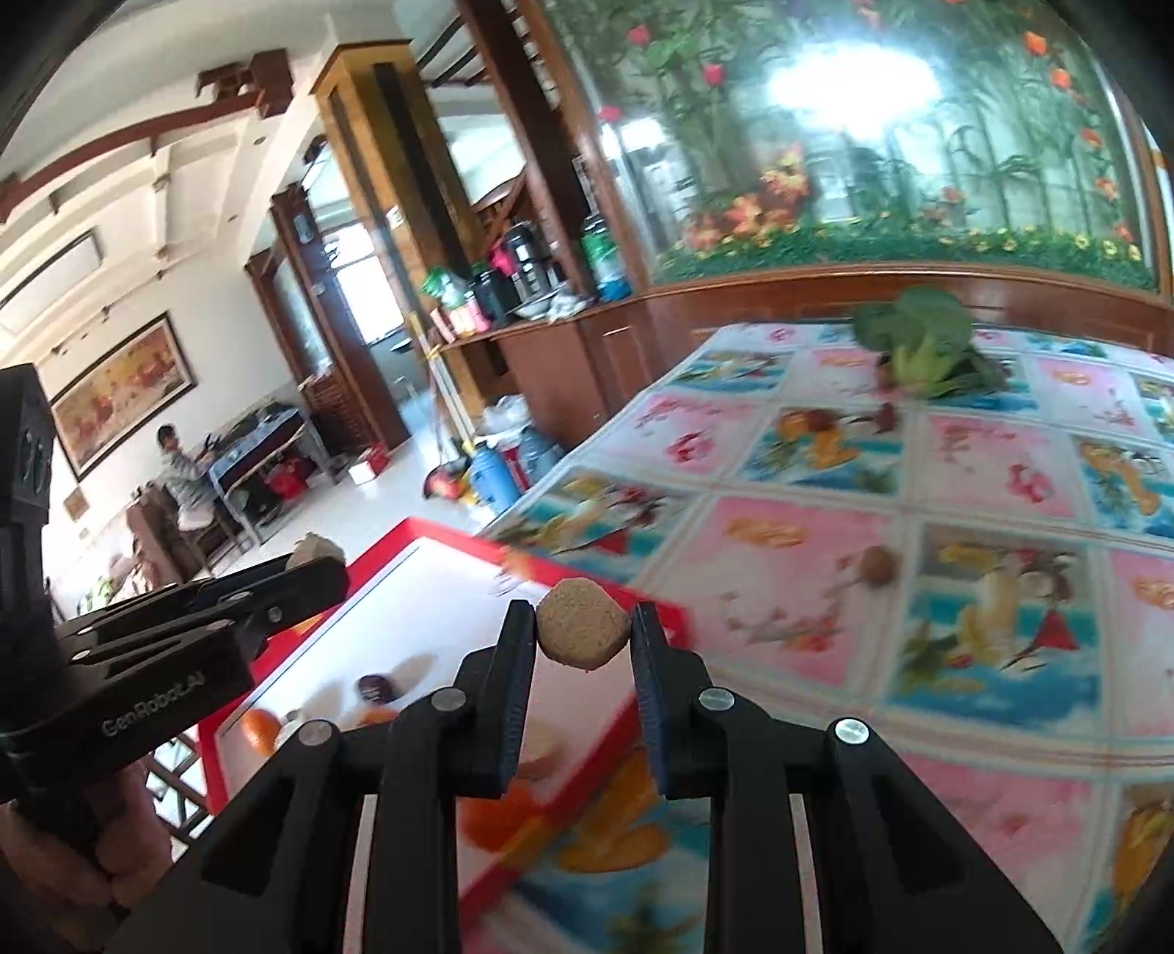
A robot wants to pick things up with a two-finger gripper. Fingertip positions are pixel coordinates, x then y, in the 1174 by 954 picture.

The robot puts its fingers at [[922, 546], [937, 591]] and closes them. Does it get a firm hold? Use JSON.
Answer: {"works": false, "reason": "misses"}

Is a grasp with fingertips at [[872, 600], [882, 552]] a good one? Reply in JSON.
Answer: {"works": true}

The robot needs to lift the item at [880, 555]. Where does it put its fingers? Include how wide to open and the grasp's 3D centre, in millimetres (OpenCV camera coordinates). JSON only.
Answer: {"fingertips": [[828, 564], [927, 584]], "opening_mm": 60, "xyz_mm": [158, 42, 203]}

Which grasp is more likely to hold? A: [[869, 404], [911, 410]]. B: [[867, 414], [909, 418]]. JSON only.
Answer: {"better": "B", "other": "misses"}

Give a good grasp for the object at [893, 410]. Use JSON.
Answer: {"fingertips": [[862, 427], [911, 410]]}

